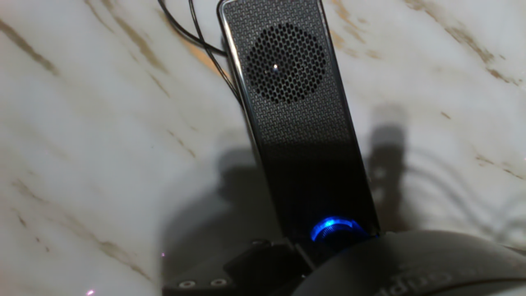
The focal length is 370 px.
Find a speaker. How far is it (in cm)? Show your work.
Position in the image: (282, 57)
Edge pixels: (251, 129), (347, 104)
Size in the image = √((347 − 251)² + (129 − 104)²) = 99 px
Real size ≈ 5.9 cm
Depth = focal length × real size / size in the image = 370 × 5.9 / 99 = 22.1 cm
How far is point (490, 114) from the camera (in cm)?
27.8
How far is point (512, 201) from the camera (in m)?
0.29
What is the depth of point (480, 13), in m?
0.27
